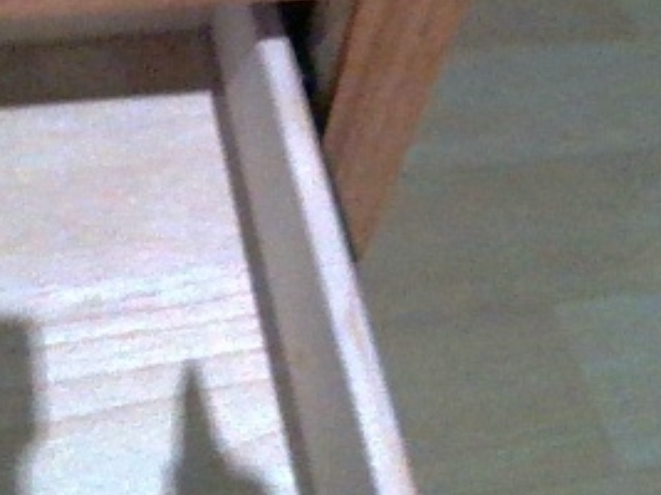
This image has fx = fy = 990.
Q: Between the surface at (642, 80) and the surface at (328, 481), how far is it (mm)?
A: Around 659mm
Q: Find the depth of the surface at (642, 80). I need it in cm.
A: Around 87.5cm
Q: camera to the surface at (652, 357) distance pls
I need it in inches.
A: Around 29.0in
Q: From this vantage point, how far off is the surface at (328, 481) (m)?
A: Around 0.314m
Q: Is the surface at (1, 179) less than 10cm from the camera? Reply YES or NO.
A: NO
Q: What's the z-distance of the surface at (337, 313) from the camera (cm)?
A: Around 28.9cm
